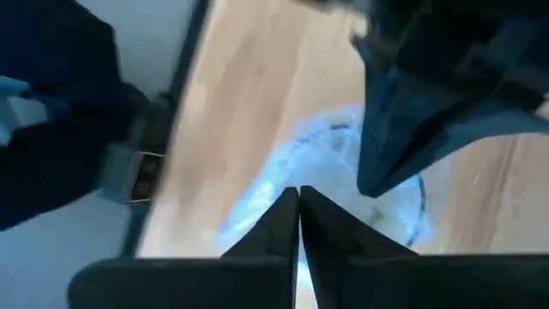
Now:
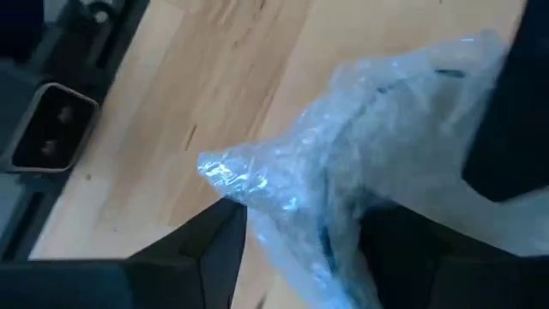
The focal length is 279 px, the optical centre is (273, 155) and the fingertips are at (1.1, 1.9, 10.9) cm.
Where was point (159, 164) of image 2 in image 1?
[204, 191]
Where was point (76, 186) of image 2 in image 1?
[157, 208]
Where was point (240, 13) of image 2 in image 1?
[248, 75]
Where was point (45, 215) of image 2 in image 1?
[142, 226]
